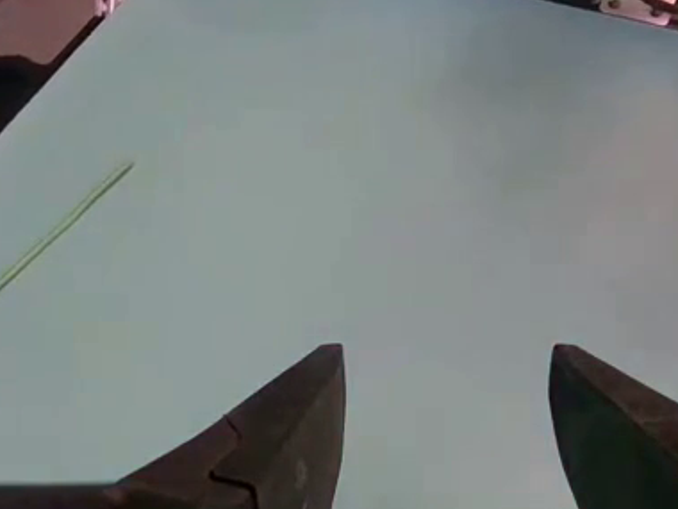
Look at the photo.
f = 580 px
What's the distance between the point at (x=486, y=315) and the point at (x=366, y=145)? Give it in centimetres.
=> 15.2 cm
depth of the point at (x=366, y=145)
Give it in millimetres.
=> 416 mm
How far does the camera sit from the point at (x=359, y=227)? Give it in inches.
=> 15.3 in
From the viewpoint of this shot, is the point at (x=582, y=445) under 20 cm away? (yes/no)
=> yes
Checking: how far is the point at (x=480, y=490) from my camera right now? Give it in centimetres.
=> 29.5 cm
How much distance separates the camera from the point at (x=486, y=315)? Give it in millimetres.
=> 344 mm
